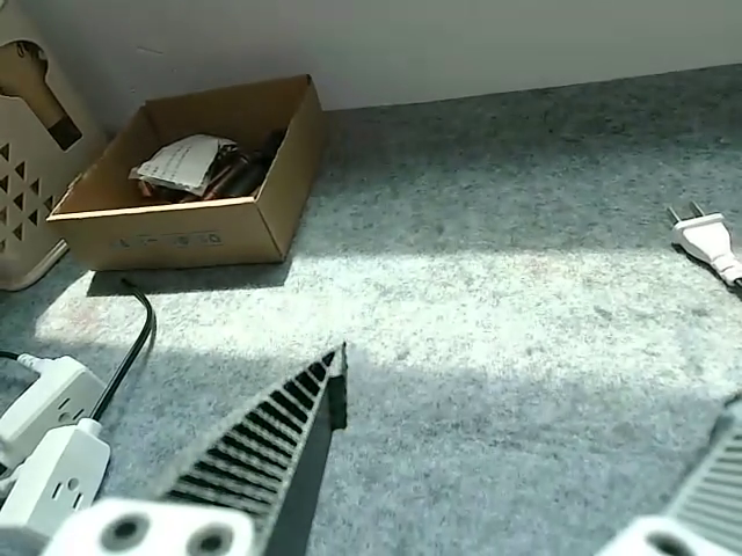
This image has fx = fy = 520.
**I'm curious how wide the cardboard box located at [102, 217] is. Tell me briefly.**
About 16.5 cm across.

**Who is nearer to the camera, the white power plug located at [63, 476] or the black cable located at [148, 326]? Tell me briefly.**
Closer: the white power plug

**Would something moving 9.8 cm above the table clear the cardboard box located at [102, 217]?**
yes

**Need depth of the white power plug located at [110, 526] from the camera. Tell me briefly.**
Close to 7.2 cm.

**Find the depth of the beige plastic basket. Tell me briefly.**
Close to 37.9 cm.

